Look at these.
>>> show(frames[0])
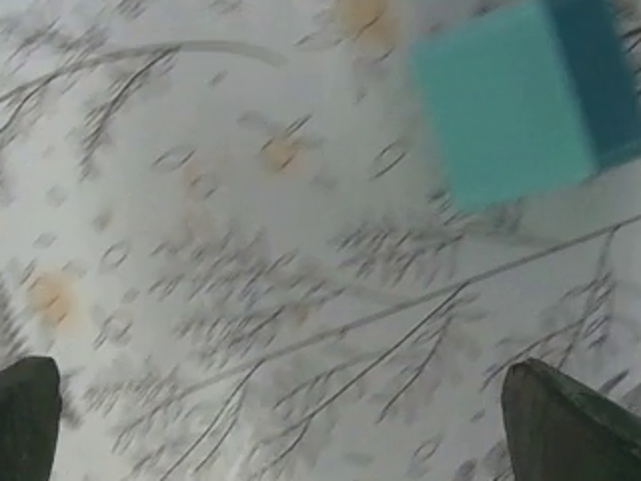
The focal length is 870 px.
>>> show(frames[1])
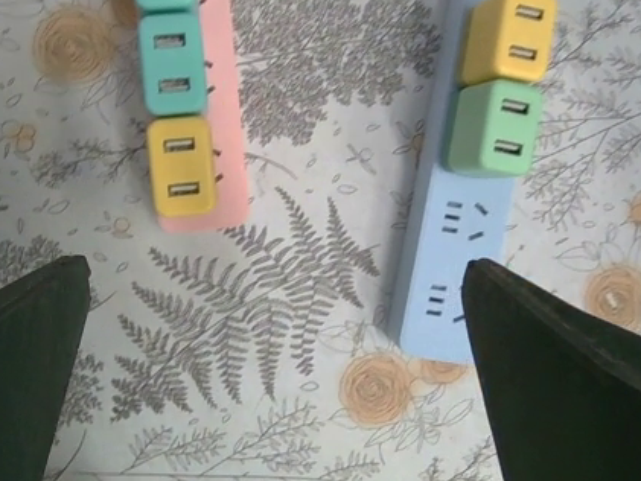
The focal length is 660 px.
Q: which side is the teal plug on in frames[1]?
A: left
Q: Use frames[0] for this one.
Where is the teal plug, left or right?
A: right
